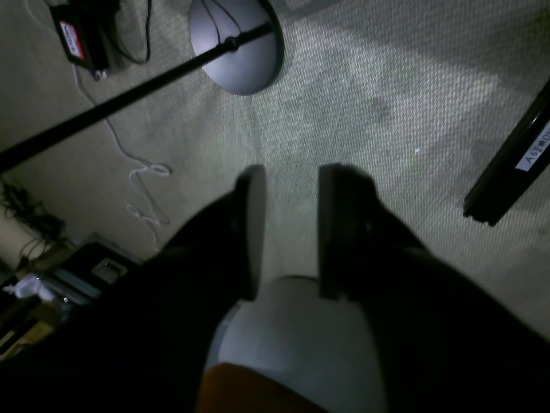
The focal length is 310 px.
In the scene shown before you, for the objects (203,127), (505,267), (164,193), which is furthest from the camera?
(164,193)

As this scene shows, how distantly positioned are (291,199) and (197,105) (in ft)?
1.271

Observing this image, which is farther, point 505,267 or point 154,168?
point 154,168

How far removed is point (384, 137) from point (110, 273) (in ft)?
6.478

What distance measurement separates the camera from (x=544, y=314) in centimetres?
73.4

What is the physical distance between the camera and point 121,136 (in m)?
1.257

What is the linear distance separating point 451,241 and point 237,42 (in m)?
0.695

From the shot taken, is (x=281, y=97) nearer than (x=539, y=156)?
No

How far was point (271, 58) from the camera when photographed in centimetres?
69.5

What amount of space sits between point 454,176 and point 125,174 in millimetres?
1306

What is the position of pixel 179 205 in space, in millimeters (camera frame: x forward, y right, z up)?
(1355, -396, 3)

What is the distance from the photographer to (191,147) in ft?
3.523

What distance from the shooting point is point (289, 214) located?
3.317 feet

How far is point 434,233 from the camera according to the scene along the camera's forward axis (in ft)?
2.511

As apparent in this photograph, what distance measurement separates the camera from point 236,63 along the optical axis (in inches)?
29.41

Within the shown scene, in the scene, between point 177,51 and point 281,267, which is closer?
point 177,51

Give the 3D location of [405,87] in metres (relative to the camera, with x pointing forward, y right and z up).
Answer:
(0.597, 0.261, 0.236)

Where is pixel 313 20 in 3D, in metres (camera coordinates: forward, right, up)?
(0.618, 0.077, 0.370)

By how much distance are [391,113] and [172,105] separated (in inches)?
26.24

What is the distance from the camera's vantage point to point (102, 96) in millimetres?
1156

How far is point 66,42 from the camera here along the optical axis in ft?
3.288

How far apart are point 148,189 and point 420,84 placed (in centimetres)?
118.3

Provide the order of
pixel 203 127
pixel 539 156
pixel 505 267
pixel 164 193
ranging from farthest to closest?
pixel 164 193, pixel 203 127, pixel 505 267, pixel 539 156
